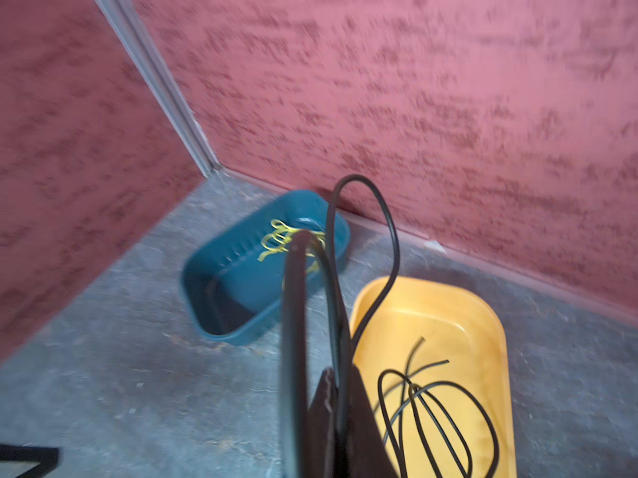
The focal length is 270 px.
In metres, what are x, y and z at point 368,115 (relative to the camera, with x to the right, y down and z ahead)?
(0.065, -0.151, 0.344)

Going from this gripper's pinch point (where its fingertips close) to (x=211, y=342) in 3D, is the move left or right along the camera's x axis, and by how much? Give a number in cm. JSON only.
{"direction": "left", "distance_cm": 16.2}

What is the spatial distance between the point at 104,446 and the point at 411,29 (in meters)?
0.570

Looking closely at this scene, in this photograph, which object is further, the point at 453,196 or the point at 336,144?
the point at 336,144

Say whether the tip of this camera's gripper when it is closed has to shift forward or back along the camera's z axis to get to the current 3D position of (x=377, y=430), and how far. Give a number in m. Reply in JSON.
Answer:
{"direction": "back", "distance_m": 0.028}

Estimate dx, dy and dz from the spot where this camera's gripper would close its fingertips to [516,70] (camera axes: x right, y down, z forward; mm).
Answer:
(169, -187, 128)

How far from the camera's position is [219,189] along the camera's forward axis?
0.618 m

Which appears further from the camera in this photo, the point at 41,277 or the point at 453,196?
the point at 41,277

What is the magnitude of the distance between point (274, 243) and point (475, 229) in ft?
1.065

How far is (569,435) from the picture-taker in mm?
271

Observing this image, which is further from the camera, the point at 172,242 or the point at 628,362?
the point at 172,242

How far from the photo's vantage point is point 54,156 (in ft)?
1.565

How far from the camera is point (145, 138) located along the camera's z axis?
57.8 cm

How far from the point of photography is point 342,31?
0.939 feet

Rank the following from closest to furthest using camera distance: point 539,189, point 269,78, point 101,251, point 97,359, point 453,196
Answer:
point 539,189, point 453,196, point 269,78, point 97,359, point 101,251

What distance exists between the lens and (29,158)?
455 millimetres

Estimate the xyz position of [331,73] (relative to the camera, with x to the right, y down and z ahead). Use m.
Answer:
(0.017, -0.195, 0.332)

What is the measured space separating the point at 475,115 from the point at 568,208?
145 millimetres

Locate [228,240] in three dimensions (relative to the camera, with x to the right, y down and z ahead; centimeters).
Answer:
(-14.7, 0.2, 45.3)

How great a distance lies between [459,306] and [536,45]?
9.98 inches

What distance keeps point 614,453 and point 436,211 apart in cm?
30.3

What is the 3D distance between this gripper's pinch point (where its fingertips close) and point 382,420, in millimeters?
271

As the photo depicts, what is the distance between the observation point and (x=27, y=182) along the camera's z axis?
46.2 cm

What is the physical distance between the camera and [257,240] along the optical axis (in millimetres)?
483

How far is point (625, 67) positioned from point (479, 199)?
171 mm

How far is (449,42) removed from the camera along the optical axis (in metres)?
0.237

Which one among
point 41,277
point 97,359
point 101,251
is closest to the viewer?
point 97,359
